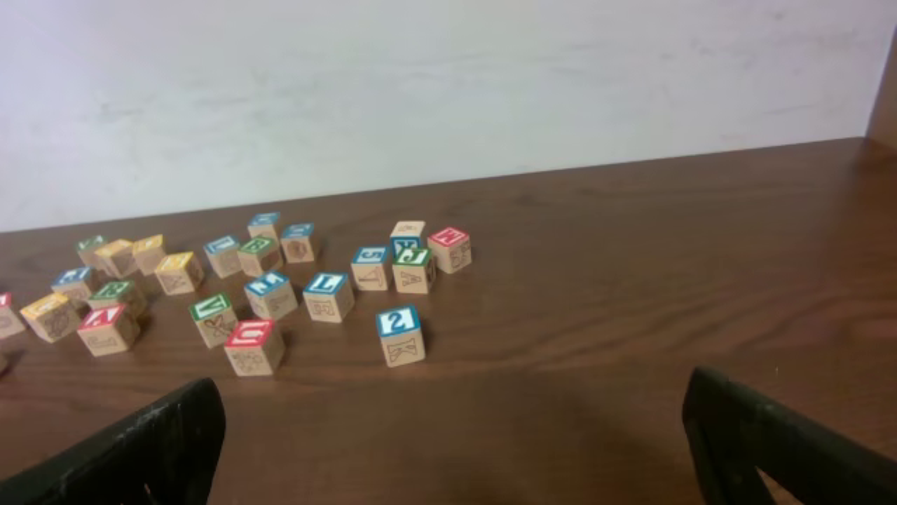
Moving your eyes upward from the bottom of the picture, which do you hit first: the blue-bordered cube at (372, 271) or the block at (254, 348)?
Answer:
The block
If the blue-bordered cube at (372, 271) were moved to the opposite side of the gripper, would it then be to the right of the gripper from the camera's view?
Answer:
Yes
